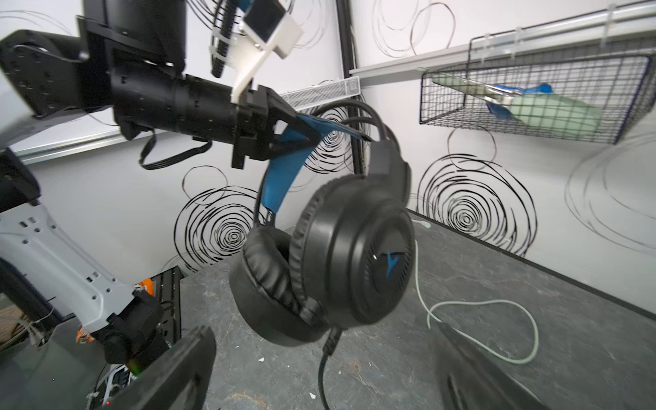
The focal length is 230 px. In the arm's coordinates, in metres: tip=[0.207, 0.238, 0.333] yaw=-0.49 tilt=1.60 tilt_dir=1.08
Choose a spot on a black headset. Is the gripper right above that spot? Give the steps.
Black headset: pixel (354, 255)
Where the gripper would land: below the picture
Gap right in the picture ≈ 0.021 m
Gap up in the picture ≈ 0.042 m
Picture right, in the arm's axes = (cos(yaw), sin(yaw)) = (cos(-0.49), sin(-0.49)) = (0.882, -0.471)
Picture up, in the arm's axes = (-sin(yaw), cos(yaw)) = (0.471, 0.882)
Move = gap right × picture right + gap up × picture up = 0.021 × (0.882, -0.471) + 0.042 × (0.471, 0.882) = (0.038, 0.027) m
New position = tip + move = (0.207, 0.238) + (0.038, 0.027) = (0.245, 0.265) m
Length of the move = √(0.038² + 0.027²) = 0.047 m
Lined up (within 0.02 m)? 0.047 ≥ 0.02, so no
